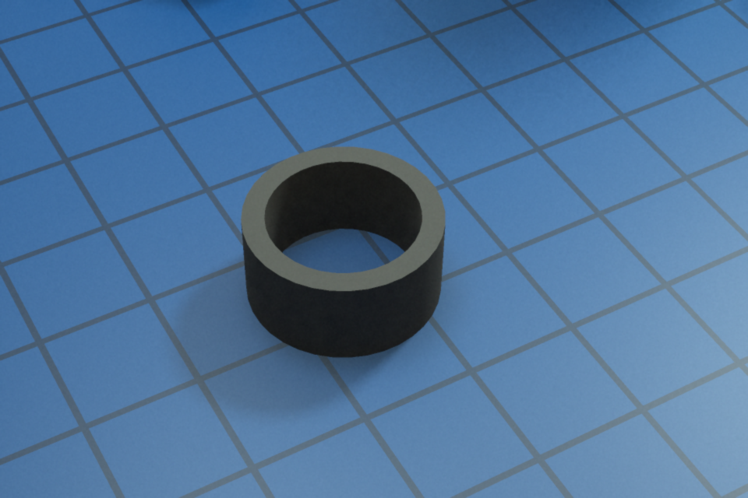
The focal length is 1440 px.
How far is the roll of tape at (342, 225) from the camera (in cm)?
74.4
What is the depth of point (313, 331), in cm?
68.4
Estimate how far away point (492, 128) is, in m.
0.812
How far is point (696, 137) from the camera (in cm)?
80.8
